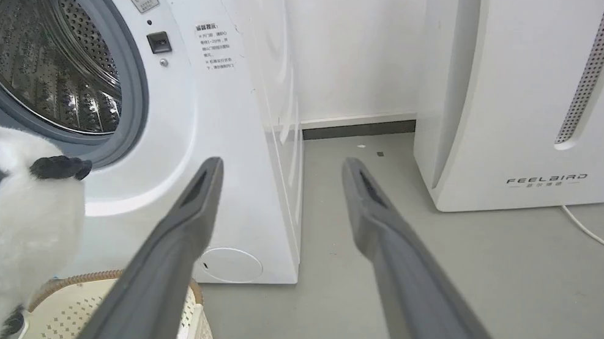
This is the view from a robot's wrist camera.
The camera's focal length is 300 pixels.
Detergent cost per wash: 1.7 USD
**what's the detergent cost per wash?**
The detergent cost per wash is 1.7 USD.

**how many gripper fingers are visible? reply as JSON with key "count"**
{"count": 2}

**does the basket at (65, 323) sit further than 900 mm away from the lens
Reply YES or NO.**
NO.

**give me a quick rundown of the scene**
A white front-loading washing machine stands on the left with its round door open or at least showing the metal drum, and a white appliance labelled FEELBIRD is on the right. A white fluffy toy-like object and a light basket are at the lower left. Two grey gripper fingers reach in over a plain grey floor.

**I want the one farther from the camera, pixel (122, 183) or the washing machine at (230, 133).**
Pixel (122, 183).

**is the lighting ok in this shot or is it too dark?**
The lighting is fine, the scene is bright and evenly lit.

